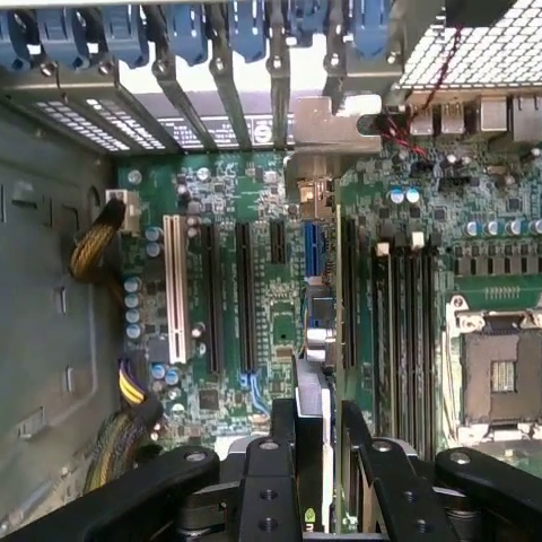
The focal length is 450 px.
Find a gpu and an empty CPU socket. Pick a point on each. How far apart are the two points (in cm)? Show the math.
Gpu: pixel (312, 384), depth ≈ 14.1 cm
Empty CPU socket: pixel (504, 378), depth ≈ 27.3 cm
Offset across the image ≈ 13.1 cm
Depth offset = 27.3 - 14.1 = 13.2 cm
Straight-line distance = sqrt(offset across the image^2 + depth offset^2) = sqrt(13.1^2 + 13.2^2) = 18.6 cm
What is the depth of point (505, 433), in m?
0.27
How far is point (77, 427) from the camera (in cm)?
22.2
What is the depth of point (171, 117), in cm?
20.1
